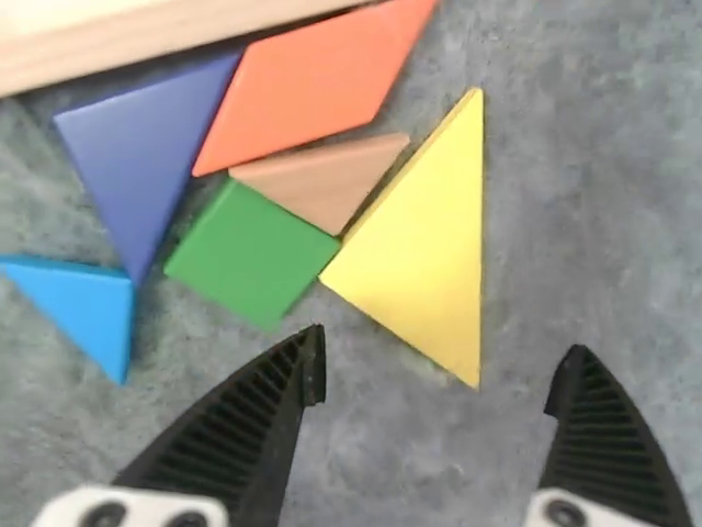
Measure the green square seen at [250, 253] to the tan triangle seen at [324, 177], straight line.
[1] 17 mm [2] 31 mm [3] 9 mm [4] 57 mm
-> [2] 31 mm
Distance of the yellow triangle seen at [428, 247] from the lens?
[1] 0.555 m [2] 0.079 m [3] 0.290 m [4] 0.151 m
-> [4] 0.151 m
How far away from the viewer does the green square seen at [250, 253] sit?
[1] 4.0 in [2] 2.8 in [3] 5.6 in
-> [3] 5.6 in
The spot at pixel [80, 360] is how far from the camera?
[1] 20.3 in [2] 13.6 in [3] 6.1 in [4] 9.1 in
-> [3] 6.1 in
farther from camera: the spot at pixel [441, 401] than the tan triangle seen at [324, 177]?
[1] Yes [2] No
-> [1] Yes
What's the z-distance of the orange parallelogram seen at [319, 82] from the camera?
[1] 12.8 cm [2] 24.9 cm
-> [1] 12.8 cm
